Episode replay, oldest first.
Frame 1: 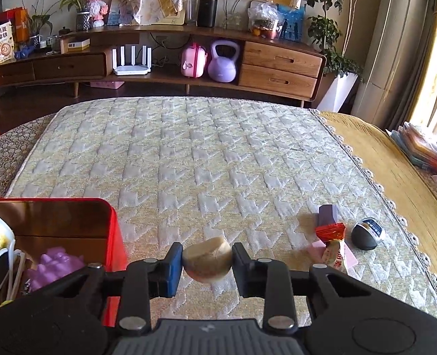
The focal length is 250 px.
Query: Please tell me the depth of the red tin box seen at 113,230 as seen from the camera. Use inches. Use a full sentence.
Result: The distance from the camera to the red tin box seen at 113,230 is 6.3 inches.
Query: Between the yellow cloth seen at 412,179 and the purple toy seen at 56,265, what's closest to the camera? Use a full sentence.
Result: For the yellow cloth seen at 412,179 versus the purple toy seen at 56,265, closer to the camera is the purple toy.
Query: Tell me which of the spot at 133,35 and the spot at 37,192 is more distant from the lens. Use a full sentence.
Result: Of the spot at 133,35 and the spot at 37,192, the more remote from the camera is the spot at 133,35.
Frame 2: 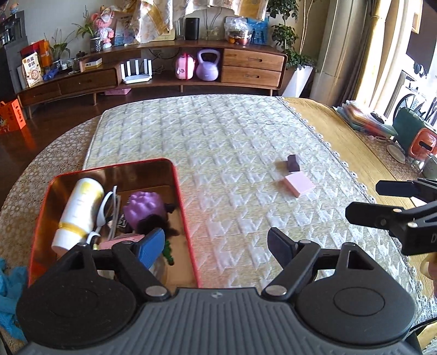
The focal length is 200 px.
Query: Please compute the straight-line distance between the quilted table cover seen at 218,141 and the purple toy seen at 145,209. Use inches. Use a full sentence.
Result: Measured point to point, the quilted table cover seen at 218,141 and the purple toy seen at 145,209 are 9.0 inches apart.
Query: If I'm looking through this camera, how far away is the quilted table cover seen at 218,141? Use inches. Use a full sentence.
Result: The estimated depth of the quilted table cover seen at 218,141 from the camera is 15.6 inches.
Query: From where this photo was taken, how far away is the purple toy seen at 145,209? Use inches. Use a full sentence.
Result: The z-distance from the camera to the purple toy seen at 145,209 is 8.5 inches.
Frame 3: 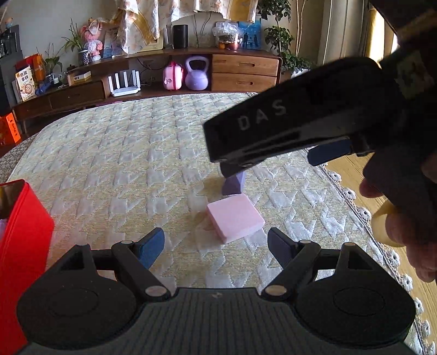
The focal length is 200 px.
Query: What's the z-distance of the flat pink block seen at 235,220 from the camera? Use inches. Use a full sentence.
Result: The distance from the camera to the flat pink block seen at 235,220 is 7.1 inches.
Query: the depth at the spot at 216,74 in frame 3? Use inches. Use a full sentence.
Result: From where the picture was taken, the spot at 216,74 in frame 3 is about 52.7 inches away.
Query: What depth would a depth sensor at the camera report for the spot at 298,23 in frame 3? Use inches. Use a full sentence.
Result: The spot at 298,23 in frame 3 is at a depth of 45.0 inches.
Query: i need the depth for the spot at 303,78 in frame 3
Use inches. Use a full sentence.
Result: The camera's distance to the spot at 303,78 in frame 3 comes out to 2.5 inches.
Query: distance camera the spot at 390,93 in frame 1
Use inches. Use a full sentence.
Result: The camera is separated from the spot at 390,93 in frame 1 by 54.3 inches.
